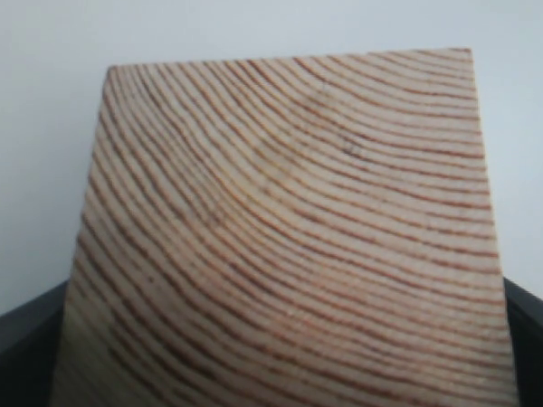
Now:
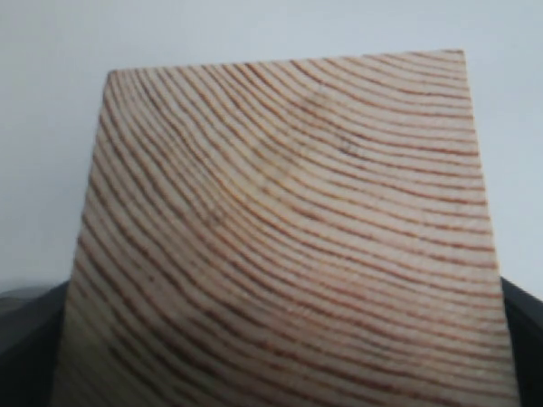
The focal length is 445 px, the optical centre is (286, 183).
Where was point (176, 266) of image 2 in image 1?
moved
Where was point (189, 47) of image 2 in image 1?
out of view
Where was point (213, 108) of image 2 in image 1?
moved
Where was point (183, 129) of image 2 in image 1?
moved
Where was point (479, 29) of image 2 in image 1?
out of view
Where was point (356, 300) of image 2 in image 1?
moved
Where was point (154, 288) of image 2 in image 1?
moved
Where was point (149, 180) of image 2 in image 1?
moved
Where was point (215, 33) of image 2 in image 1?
out of view
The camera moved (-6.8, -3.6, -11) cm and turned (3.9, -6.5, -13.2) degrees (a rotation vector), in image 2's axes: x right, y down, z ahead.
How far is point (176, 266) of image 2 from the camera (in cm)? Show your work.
In image 1: it moved, so can't triangulate
Depth by eye ≈ 7.2 cm
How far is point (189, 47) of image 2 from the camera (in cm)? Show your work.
In image 1: out of view, so can't triangulate
Depth by eye ≈ 37.4 cm
